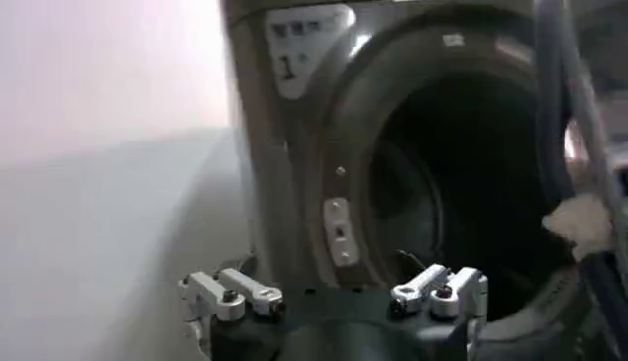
- Camera distance of point (198,140)? Give it in millimetres. Digits only.
= 1142
- How distant is point (228,153) from point (170,157)? Give it in millimetres. Digits only.
= 196
- Please tell me the depth of point (170,157) as seen from the camera. Give it in millimetres. Digits only.
= 1117
